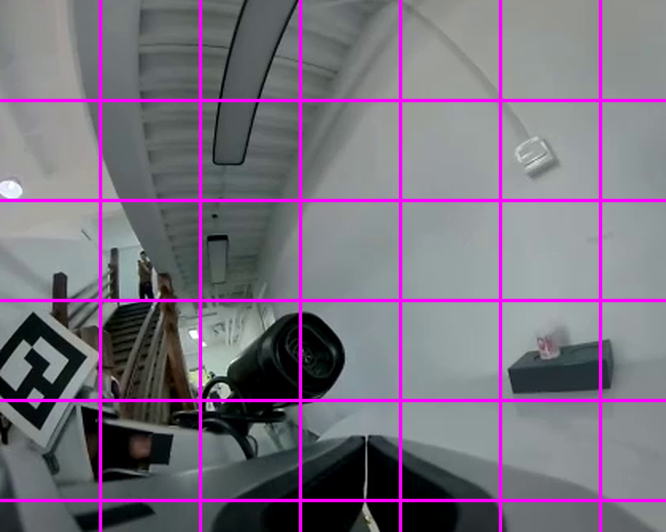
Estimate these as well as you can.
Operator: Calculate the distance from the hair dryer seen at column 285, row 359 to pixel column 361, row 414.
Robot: about 723 millimeters
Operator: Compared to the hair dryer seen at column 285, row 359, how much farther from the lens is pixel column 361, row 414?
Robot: about 555 millimeters
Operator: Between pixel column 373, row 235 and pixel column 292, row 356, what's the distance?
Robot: about 1010 millimeters
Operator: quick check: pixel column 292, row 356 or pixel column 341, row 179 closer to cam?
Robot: pixel column 292, row 356
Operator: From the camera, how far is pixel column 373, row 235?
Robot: about 1133 millimeters
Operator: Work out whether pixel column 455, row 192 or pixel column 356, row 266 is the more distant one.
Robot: pixel column 356, row 266
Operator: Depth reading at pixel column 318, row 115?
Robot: about 1544 millimeters
